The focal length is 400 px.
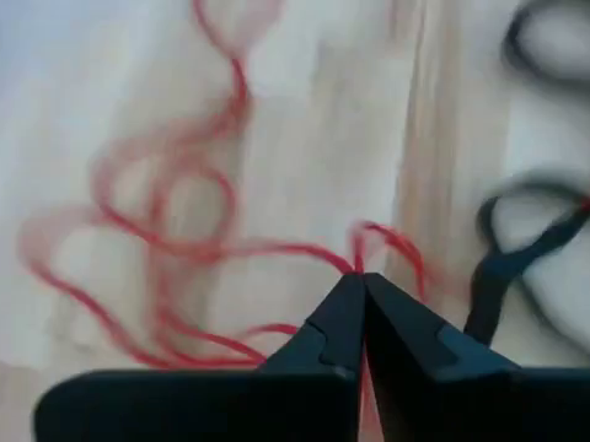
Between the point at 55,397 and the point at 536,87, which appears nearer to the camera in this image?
the point at 55,397

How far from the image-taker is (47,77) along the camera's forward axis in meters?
0.195

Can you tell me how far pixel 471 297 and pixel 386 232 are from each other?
4.3cm

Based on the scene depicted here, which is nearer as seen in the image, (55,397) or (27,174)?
(55,397)

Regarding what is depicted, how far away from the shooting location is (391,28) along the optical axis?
179 millimetres

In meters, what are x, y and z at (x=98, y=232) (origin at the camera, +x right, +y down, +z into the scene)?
(-0.084, 0.005, 0.178)

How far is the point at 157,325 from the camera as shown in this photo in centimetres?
16.7

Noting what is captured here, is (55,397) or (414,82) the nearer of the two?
(55,397)

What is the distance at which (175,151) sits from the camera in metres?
0.180

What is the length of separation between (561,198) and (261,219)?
12.4 centimetres

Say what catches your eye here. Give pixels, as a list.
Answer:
- thin red rubber band (358, 255)

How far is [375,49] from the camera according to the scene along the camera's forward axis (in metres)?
0.178

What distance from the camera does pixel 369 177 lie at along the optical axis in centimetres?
16.8

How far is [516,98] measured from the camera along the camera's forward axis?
0.166 metres

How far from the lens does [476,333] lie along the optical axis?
0.147 m

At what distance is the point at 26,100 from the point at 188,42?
0.079m

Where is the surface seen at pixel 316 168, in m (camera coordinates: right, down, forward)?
(0.010, -0.022, 0.171)

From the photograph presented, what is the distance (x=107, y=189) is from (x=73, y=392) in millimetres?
161
